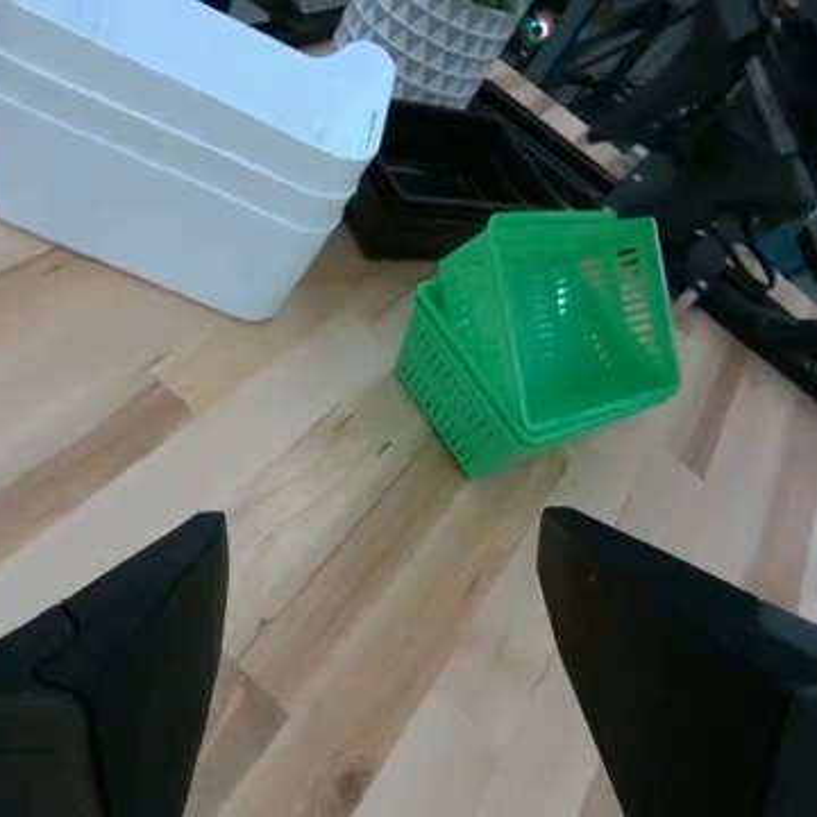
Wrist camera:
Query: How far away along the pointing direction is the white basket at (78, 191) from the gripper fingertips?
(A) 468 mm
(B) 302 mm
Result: (B)
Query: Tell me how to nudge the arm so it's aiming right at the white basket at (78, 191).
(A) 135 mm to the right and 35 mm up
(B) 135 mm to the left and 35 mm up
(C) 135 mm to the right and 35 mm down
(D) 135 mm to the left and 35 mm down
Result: (B)
